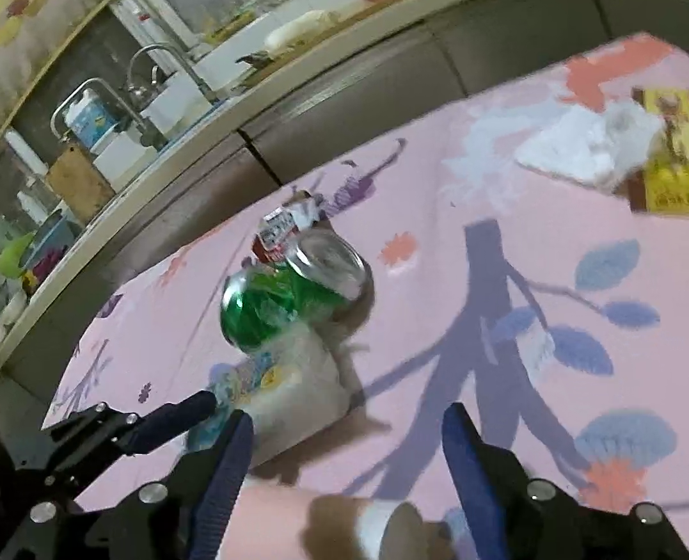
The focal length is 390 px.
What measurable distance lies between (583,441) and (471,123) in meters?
0.315

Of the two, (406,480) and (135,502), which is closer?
(135,502)

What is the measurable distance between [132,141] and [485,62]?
1.055 metres

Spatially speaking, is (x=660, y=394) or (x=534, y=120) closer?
(x=660, y=394)

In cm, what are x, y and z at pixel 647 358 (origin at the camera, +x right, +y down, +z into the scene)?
(13.1, 3.0, 12.9)

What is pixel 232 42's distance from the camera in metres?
0.970

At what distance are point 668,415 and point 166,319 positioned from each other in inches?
19.83

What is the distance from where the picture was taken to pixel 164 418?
0.627 ft

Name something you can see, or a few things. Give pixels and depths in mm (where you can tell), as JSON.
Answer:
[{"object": "red wrapper", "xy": [278, 230]}, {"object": "white tissue", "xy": [586, 144], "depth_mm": 220}, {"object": "pink cloth", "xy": [663, 329], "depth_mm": 131}, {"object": "faucet", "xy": [197, 78], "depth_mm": 918}, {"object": "yellow box", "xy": [682, 163]}]

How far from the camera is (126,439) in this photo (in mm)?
180

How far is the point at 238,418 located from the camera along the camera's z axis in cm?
10.8

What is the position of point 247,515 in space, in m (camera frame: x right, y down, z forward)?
(-0.037, 0.088, 0.126)

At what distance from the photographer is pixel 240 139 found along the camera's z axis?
2.152 feet

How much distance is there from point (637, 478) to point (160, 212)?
80.2cm

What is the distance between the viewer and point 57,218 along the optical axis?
111.1 cm

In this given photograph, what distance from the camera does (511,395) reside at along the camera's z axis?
0.524 ft

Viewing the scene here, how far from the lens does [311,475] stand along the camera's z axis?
7.55 inches

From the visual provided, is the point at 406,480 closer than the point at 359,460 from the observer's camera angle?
Yes
